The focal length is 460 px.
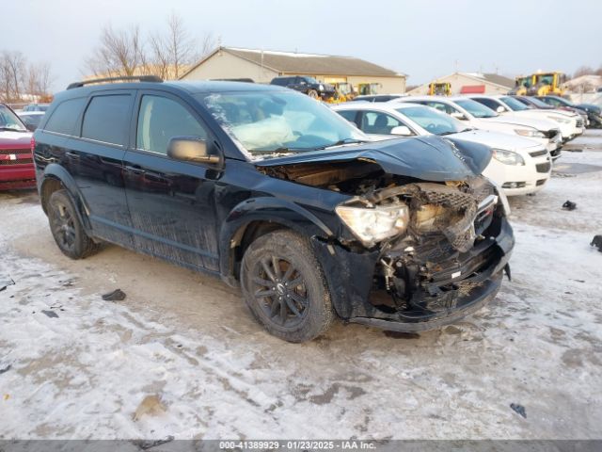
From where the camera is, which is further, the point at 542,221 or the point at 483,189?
the point at 542,221

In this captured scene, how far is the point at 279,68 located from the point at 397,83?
69.5 feet

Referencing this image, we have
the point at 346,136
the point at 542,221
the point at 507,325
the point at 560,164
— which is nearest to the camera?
the point at 507,325

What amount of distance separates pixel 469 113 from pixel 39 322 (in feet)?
32.8

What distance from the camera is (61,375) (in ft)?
10.0

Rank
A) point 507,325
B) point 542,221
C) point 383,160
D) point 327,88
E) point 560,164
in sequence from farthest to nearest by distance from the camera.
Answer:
point 327,88
point 560,164
point 542,221
point 507,325
point 383,160

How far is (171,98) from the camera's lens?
3.92 metres

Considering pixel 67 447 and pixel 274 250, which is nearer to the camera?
pixel 67 447

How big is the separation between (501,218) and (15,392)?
147 inches

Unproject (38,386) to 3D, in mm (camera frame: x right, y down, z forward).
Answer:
(-1675, 1022, 2943)

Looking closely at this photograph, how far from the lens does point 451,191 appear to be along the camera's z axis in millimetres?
3203

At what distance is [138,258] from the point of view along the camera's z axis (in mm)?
5371

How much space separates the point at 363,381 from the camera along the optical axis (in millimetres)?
2922

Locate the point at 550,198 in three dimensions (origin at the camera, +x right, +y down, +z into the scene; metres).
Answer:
(4.29, -0.48, 7.94)

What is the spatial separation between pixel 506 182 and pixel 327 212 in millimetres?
5373

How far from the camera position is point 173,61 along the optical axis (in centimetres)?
3441

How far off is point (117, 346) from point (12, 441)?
977 mm

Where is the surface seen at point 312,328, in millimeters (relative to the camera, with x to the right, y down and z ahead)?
(80, 693, 3139)

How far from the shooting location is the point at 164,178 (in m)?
3.83

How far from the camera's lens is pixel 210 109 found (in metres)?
3.69

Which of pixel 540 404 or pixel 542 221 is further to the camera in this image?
pixel 542 221

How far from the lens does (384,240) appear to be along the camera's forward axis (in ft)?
9.46

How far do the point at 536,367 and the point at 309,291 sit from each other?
1.55 m
